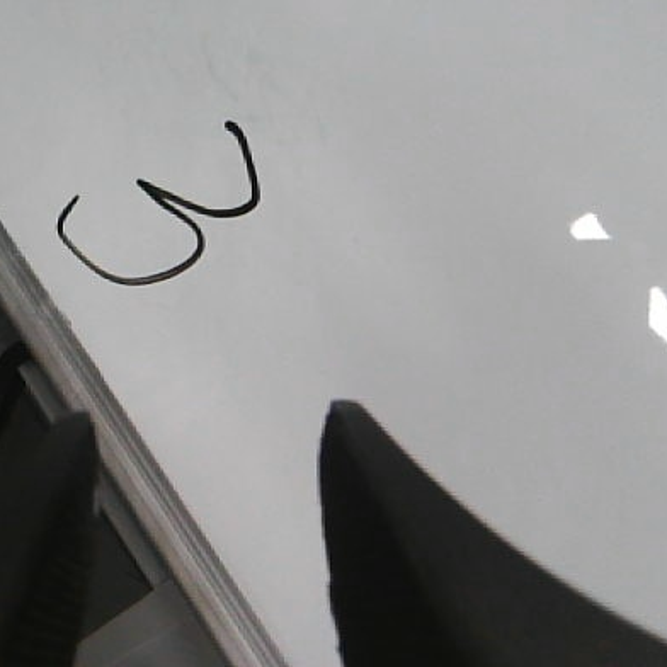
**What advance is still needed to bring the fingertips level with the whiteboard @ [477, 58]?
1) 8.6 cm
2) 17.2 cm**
2)

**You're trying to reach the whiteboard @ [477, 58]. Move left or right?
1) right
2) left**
1)

